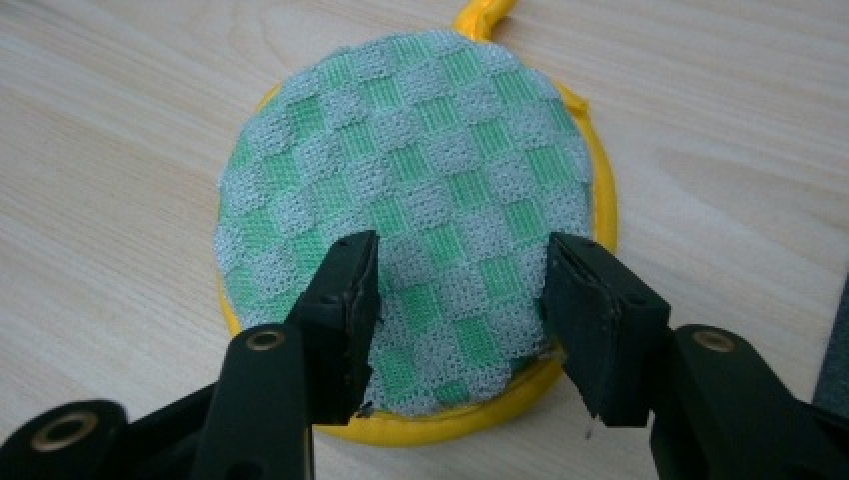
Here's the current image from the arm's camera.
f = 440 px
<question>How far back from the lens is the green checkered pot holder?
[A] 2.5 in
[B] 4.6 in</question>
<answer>B</answer>
